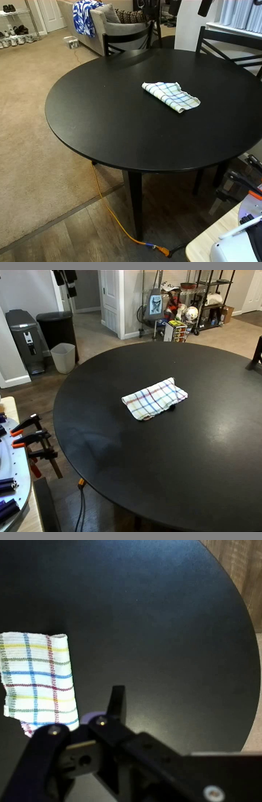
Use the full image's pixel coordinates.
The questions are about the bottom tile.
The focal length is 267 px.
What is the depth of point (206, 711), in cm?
66.3
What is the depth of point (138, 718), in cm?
63.7
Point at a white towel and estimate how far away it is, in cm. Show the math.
Location: (37, 680)
Endpoints: (3, 686), (72, 677)
Size in pixels = sqrt((72 - 3)^2 + (686 - 677)^2) = 70 px
Physical size ≈ 13.5 cm
Depth = focal length * physical size / size in pixels = 267 * 13.5 / 70 = 51.5 cm
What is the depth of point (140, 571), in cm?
48.1
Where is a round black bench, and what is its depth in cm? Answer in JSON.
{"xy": [170, 648], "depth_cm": 56.5}
